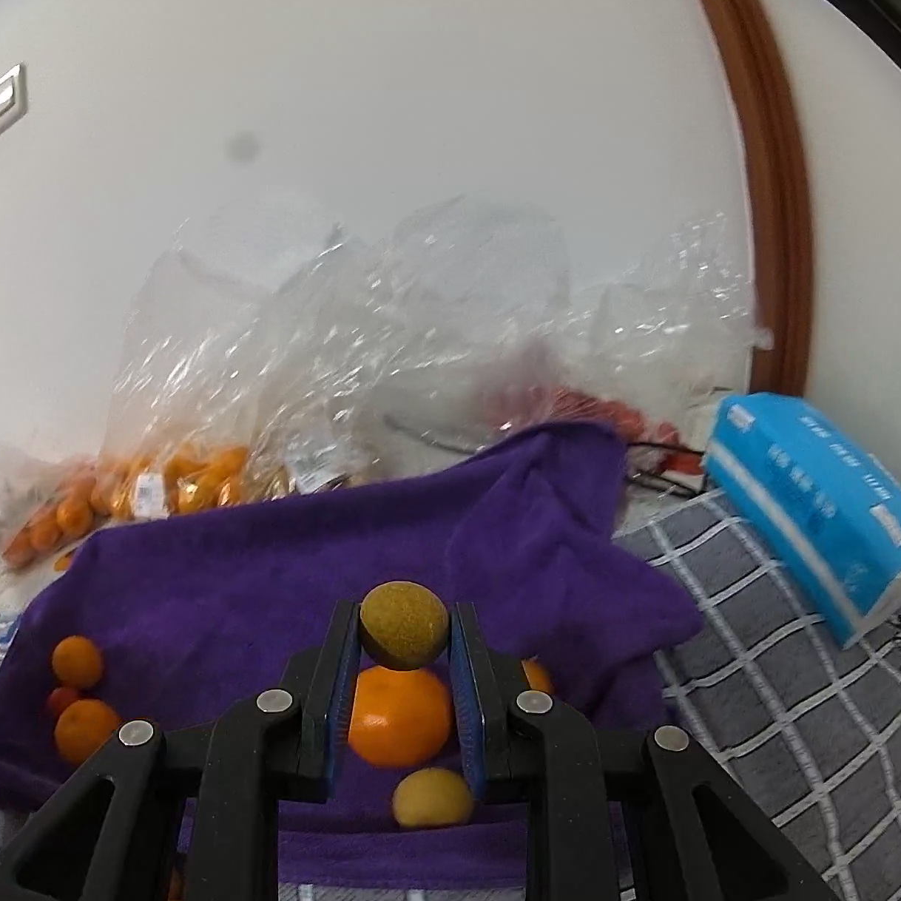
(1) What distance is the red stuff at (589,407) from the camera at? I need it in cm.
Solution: About 31.7 cm.
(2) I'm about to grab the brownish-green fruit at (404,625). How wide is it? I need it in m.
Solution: About 0.022 m.
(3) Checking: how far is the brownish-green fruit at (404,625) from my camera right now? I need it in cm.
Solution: About 10.8 cm.
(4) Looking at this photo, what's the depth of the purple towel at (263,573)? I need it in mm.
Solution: About 277 mm.
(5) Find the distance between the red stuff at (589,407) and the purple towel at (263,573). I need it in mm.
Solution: About 258 mm.
